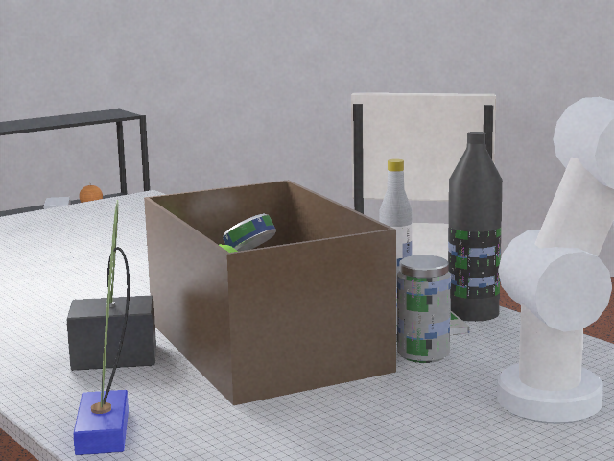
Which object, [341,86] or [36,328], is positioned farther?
[341,86]

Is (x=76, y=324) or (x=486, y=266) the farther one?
(x=486, y=266)

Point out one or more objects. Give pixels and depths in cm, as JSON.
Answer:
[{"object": "jar", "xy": [423, 308], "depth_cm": 165.2}]

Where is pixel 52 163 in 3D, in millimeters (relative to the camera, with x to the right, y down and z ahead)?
(-1065, -279, 4630)

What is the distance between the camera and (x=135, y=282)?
2.100m

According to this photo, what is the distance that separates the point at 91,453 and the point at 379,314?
460 mm

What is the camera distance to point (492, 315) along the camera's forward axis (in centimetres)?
186.1

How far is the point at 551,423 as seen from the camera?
4.816 feet

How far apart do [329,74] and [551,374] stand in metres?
2.937

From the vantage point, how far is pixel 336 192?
4.413m

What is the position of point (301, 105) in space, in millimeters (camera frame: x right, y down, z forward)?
(-21, -492, 4349)

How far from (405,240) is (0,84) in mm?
3008

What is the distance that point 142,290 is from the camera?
6.739 ft

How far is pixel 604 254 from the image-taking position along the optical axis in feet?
13.982

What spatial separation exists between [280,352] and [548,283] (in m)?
0.387

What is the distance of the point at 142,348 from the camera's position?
1.684 metres

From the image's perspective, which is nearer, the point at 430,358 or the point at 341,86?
the point at 430,358

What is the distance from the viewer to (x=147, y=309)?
1.689m
